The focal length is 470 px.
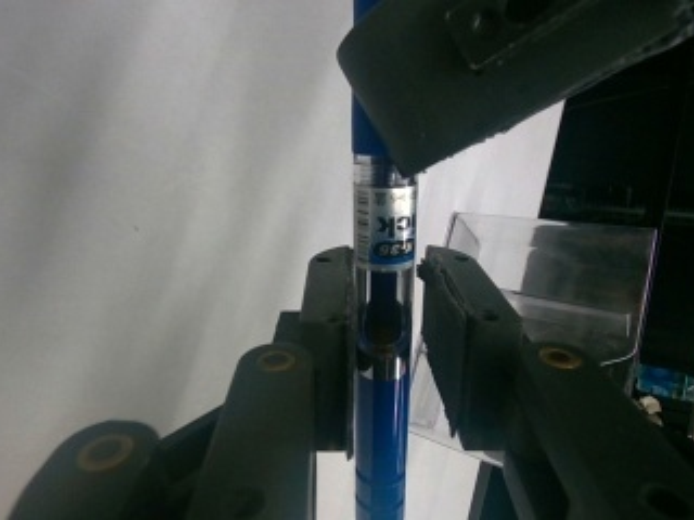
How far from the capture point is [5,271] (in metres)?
0.090

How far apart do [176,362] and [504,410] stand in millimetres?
88

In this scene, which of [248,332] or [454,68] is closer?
[454,68]

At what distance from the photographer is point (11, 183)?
0.088m

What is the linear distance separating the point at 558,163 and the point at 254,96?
154.5 cm

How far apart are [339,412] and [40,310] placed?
0.066 metres

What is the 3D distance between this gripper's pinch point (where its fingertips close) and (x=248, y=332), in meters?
0.056

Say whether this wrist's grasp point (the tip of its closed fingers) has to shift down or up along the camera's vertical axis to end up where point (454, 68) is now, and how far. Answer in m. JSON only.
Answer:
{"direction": "up", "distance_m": 0.032}

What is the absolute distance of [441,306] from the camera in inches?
3.38

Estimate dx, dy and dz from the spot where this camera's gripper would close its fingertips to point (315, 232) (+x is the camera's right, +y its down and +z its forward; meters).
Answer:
(-0.020, -0.016, 0.056)

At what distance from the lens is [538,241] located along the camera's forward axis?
24.3cm

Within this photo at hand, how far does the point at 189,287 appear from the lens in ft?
0.416

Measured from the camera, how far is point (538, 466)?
6.4 centimetres

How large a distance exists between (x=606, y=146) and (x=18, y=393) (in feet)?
5.202

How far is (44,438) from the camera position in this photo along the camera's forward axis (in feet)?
0.331

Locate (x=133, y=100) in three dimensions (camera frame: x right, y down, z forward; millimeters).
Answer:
(-48, -36, 106)

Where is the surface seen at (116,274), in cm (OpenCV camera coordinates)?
(-5.4, 0.3, 10.9)

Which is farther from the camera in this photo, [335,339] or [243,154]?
[243,154]

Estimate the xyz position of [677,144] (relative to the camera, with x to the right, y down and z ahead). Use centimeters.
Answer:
(77.8, -27.3, 110.3)

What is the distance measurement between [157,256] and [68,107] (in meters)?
0.039

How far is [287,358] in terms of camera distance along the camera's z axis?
69mm

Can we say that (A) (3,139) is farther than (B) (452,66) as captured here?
Yes

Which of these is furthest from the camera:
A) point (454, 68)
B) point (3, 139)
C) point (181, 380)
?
point (181, 380)

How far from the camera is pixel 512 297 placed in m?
0.240

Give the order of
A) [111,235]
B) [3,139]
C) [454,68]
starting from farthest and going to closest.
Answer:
[111,235]
[3,139]
[454,68]

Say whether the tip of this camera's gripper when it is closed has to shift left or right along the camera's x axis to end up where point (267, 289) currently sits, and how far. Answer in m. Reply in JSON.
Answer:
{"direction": "left", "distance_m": 0.034}
